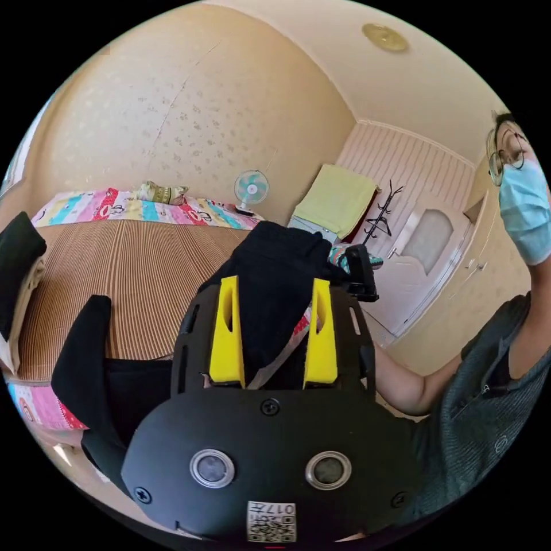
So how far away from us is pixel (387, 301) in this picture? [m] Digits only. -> 2.47
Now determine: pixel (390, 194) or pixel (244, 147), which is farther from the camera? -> pixel (390, 194)
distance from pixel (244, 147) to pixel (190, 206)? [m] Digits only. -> 1.11
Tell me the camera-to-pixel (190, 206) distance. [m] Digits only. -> 1.45
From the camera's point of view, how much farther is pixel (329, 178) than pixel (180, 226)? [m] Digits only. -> 1.51
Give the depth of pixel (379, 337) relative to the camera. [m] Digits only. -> 2.28
